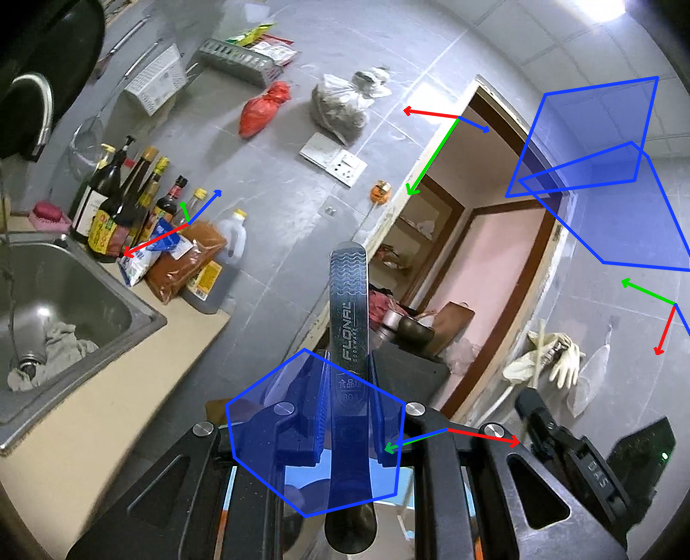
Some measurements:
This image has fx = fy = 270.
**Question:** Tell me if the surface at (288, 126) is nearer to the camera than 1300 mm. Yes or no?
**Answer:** Yes

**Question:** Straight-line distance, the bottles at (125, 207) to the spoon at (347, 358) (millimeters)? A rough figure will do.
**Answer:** About 577 mm

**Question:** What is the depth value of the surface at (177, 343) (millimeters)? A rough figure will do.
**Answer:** About 383 mm

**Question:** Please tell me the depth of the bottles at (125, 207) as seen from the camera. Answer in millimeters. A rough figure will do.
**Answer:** About 390 mm

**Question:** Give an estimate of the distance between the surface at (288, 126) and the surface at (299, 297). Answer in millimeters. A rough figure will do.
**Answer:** About 481 mm

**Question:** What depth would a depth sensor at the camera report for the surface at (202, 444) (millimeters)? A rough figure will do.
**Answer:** About 59 mm

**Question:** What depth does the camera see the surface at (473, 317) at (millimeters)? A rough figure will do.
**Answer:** About 1423 mm

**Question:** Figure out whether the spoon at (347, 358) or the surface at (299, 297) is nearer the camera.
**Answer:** The spoon at (347, 358)

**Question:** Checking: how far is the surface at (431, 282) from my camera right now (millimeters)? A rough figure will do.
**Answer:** About 2043 mm

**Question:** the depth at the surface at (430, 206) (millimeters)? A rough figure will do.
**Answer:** About 2169 mm

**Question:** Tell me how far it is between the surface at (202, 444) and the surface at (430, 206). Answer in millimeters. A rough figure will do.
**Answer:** About 2382 mm

